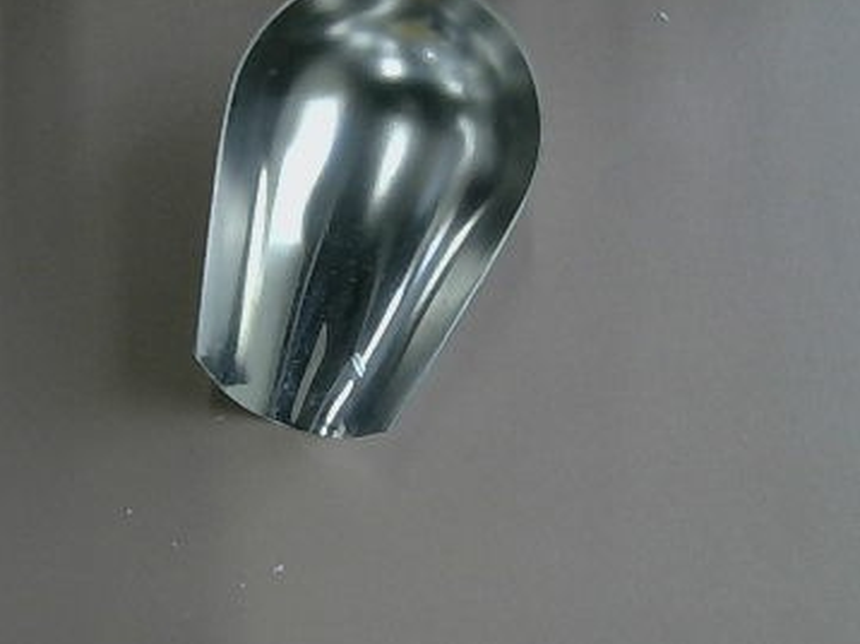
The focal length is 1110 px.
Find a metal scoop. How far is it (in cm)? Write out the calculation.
Pixel: (380, 121)
Endpoints: (233, 85), (539, 134)
Apparent span = √((539 − 233)² + (134 − 85)²) = 310 px
Real span ≈ 9.3 cm
Distance from the camera = focal length × real span / apparent span = 1110 × 9.3 / 310 = 33.3 cm
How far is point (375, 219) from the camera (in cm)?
34.6
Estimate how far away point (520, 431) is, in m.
0.374
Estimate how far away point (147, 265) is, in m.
0.378
